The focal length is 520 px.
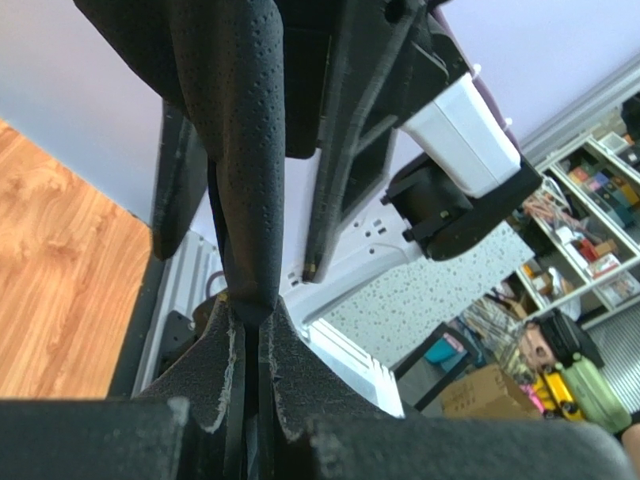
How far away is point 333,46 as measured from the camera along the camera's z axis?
0.162 metres

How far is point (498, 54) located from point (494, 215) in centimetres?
35.6

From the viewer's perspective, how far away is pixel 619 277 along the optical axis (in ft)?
14.091

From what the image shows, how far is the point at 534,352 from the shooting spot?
163.25 inches

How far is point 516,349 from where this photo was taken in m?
4.087

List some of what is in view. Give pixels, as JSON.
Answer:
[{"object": "napkin roll", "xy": [243, 130]}]

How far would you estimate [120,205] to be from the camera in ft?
2.602

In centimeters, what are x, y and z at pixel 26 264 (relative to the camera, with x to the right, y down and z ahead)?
(-33.4, 2.8, 54.8)

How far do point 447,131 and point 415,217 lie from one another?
0.151 meters

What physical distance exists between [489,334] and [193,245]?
3.583 m

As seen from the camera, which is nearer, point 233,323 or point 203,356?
point 203,356

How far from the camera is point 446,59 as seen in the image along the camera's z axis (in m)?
0.304

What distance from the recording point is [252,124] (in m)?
0.107

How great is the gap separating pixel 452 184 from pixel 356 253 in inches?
4.54

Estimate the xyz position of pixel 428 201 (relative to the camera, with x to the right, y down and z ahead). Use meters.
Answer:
(0.103, -0.037, 0.517)

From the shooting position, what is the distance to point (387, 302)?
109.34 inches

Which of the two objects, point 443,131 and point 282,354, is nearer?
point 282,354
